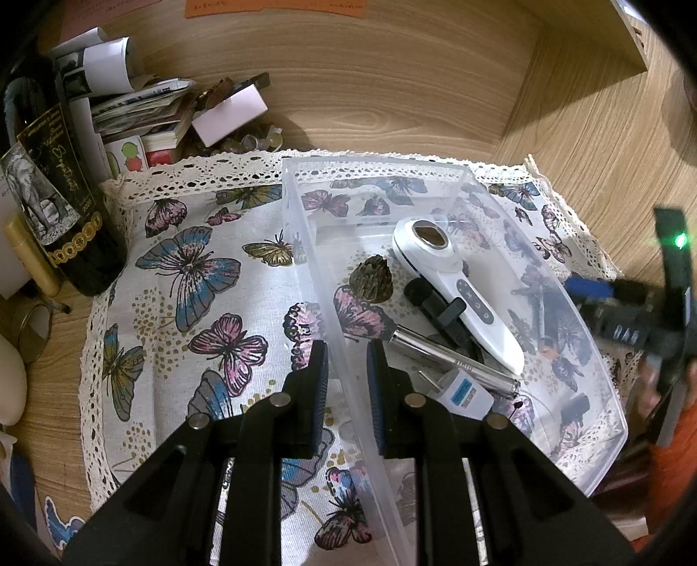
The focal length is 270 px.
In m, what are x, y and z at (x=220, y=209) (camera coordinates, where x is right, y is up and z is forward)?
(-0.118, 0.068, 0.222)

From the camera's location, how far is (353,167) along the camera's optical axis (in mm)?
181

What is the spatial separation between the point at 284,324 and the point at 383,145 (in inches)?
12.68

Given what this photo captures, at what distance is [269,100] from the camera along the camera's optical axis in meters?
0.262

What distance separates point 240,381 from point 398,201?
0.185 metres

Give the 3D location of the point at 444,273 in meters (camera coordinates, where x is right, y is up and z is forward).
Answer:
(0.071, 0.007, 0.191)

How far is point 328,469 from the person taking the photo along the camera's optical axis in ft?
0.405

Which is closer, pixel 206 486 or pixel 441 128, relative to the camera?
pixel 206 486

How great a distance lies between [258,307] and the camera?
176 mm

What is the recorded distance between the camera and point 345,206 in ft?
0.696

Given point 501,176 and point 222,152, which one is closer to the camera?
point 222,152

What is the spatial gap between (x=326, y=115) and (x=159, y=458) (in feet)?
1.221

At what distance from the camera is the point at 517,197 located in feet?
1.159

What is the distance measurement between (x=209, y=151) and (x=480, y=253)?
298 mm

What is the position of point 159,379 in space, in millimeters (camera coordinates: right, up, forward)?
(-119, -61, 130)

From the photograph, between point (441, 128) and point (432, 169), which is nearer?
point (432, 169)

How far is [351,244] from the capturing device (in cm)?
22.9

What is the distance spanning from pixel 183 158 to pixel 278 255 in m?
0.137

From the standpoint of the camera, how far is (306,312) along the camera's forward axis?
0.595 ft

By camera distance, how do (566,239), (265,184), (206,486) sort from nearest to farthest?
(206,486) < (265,184) < (566,239)

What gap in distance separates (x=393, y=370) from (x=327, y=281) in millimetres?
117

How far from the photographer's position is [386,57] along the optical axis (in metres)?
0.254

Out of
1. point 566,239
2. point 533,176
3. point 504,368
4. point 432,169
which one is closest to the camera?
point 504,368
